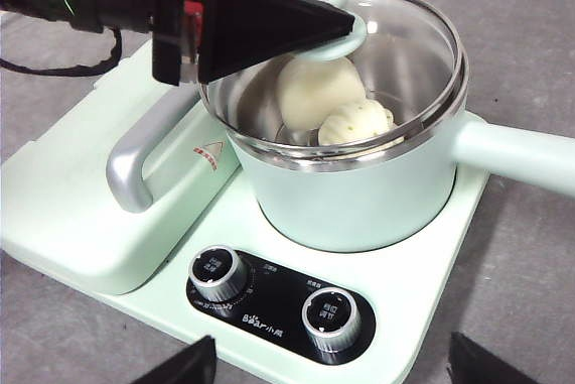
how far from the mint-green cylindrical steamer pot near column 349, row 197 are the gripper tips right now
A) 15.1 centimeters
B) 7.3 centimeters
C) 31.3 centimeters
A)
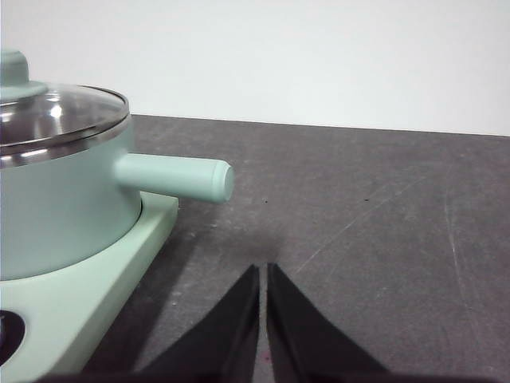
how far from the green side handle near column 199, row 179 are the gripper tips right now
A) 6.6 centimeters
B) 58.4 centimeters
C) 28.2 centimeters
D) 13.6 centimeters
D)
